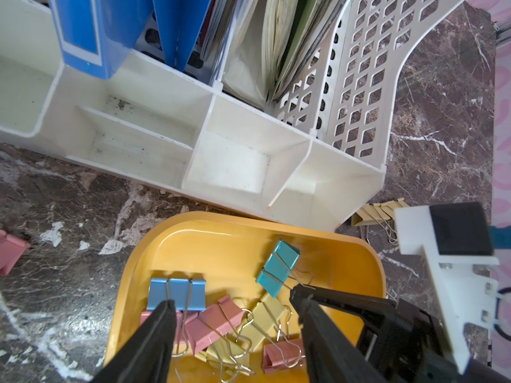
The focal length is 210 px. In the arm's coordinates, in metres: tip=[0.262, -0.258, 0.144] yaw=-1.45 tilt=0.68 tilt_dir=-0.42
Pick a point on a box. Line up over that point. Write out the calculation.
Box: at (137, 265)
Where the gripper would land: (188, 258)
Error right in the picture ≈ -0.044 m
Error up in the picture ≈ 0.007 m, ignoring height (the point only appears below the landing spot because of the viewpoint)
Picture right, in the arm's axes = (cos(yaw), sin(yaw)) = (cos(-1.45), sin(-1.45)) = (0.121, -0.993)
Picture up, in the arm's axes = (-sin(yaw), cos(yaw)) = (0.993, 0.121)
Move = error right × picture right + error up × picture up = -0.044 × (0.121, -0.993) + 0.007 × (0.993, 0.121) = (0.002, 0.045) m
Goal = tip + move = (0.262, -0.258) + (0.002, 0.045) = (0.264, -0.213) m
Distance to move = √(0.002² + 0.045²) = 0.045 m
Already lined up (within 0.02 m)? 0.045 ≥ 0.02, so no
